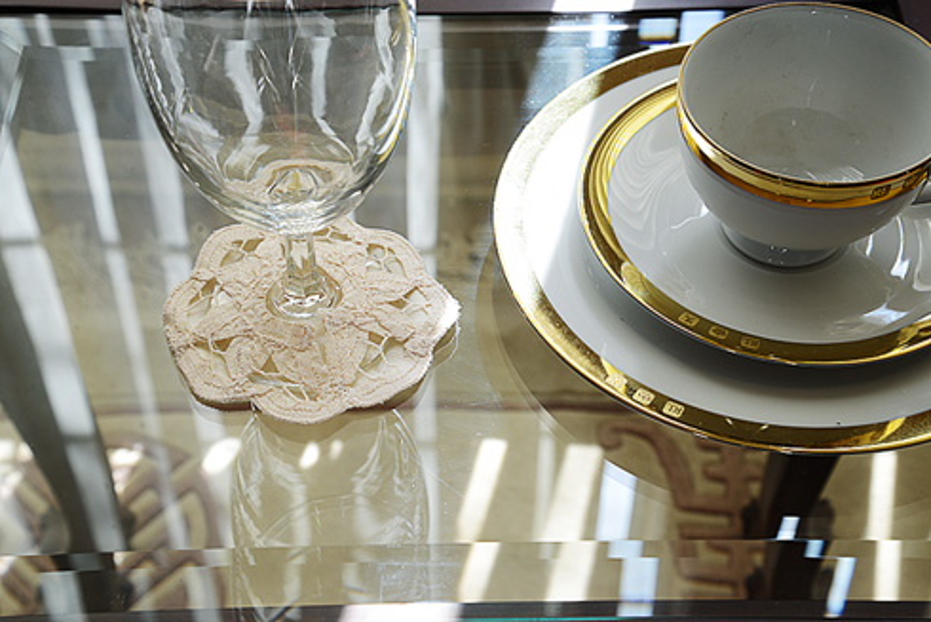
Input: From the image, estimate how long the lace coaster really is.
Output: 113 millimetres
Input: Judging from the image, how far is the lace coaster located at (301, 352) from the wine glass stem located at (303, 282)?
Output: 32 millimetres
